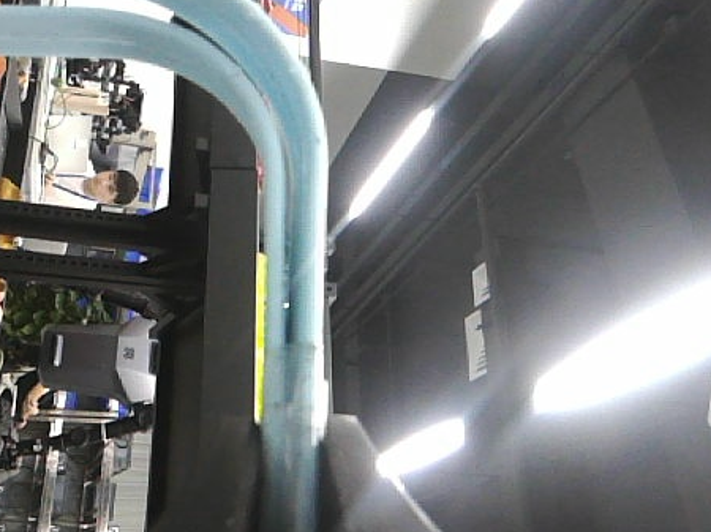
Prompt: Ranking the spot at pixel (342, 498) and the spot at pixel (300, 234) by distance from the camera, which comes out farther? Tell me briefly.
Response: The spot at pixel (300, 234) is more distant.

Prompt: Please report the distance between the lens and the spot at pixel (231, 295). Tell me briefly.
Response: It's roughly 1530 millimetres from the lens.

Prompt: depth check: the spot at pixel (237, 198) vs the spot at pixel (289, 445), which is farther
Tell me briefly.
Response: I'd go with the spot at pixel (237, 198).

